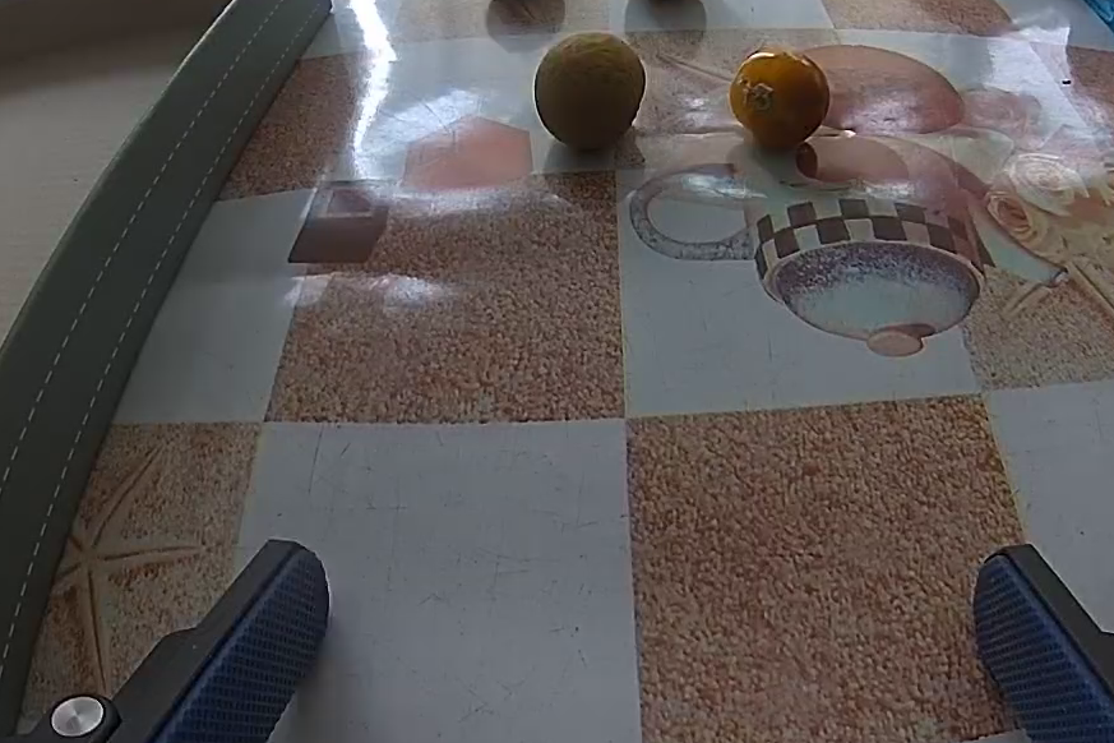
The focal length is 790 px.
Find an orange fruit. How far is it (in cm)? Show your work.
Location: (780, 95)
Edges: (749, 56), (811, 134)
Size in pixels = sqrt((811 - 749)^2 + (134 - 56)^2) = 100 px
Actual size ≈ 2.3 cm
Depth = focal length * actual size / size in pixels = 790 * 2.3 / 100 = 18.2 cm
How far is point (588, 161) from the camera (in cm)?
17.8
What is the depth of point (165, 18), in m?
0.223
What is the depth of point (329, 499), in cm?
12.3
